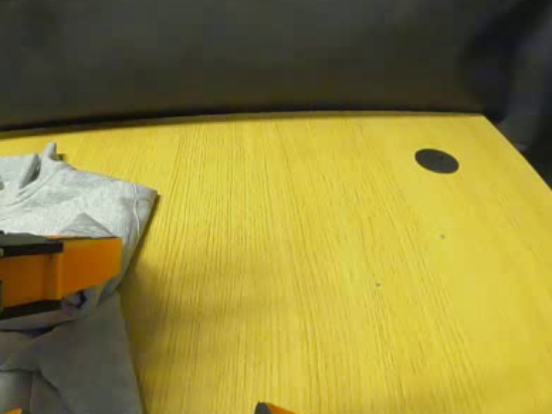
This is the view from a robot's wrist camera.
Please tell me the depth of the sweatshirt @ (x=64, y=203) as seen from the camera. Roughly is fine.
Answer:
around 41 centimetres
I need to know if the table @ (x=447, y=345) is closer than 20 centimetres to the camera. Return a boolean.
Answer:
false
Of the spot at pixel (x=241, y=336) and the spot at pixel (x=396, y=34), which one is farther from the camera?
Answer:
the spot at pixel (x=396, y=34)
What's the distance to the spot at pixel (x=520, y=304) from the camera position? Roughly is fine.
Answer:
around 34 centimetres
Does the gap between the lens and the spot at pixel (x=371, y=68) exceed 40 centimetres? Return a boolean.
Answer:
true
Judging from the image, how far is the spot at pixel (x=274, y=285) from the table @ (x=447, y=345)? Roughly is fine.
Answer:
around 15 centimetres
